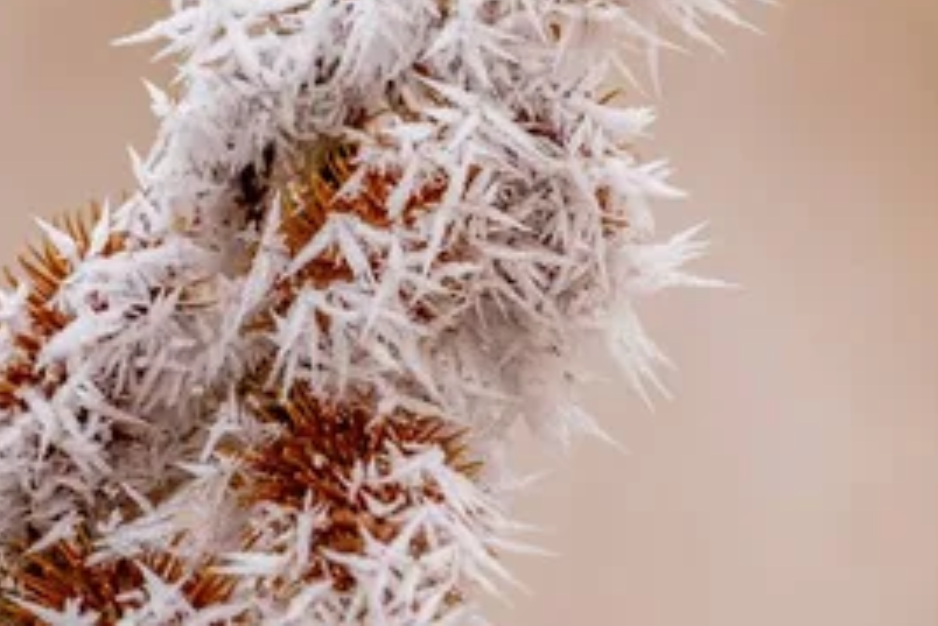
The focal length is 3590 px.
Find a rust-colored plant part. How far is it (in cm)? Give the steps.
Pixel: (344, 477)
Edges: (243, 498), (470, 452)
Span in pixels = sqrt((470 - 243)^2 + (498 - 452)^2) = 232 px
True span ≈ 1.5 cm
Distance from the camera = focal length * true span / span in pixels = 3590 * 1.5 / 232 = 23.2 cm
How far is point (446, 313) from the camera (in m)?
0.237
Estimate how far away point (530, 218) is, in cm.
23.9
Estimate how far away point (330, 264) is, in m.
0.235
